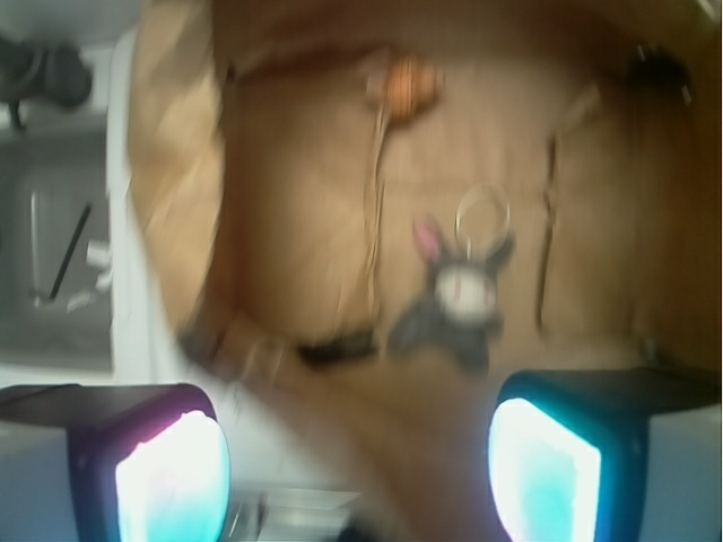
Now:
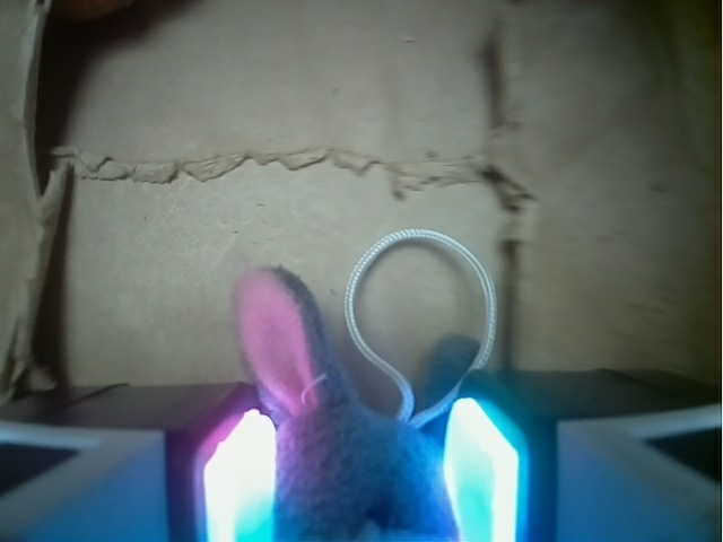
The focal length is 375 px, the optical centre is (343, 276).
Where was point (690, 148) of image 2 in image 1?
[640, 186]
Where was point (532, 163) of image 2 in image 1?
[565, 193]
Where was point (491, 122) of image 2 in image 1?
[550, 174]
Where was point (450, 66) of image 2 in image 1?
[534, 148]
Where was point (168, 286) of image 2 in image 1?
[419, 238]
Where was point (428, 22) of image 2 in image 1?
[527, 127]
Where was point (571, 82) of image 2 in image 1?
[587, 158]
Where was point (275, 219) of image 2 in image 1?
[458, 213]
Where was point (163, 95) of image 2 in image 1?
[413, 160]
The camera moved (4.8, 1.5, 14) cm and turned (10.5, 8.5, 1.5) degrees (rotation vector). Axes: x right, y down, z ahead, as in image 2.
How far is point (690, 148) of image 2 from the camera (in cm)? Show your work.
In image 1: (640, 186)
Lens distortion: too large to triangulate
Estimated depth ~ 8.0 cm
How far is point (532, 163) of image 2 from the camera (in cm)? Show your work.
In image 1: (565, 193)
Lens distortion: small
Without the rotation = (565, 193) rotated by (-10.5, -8.5, -1.5) degrees = (490, 262)
Parallax in y = 262 - 163 = 99 px
Pixels from centre = 262 - 276 = -14 px
Depth = (focal length * move down - pixels from centre * move ahead) / parallax = (375 * 1.5 - (-14) * 14) / 99 = (562.5 - (-196)) / 99 = 758.5 / 99 = 7.7 cm
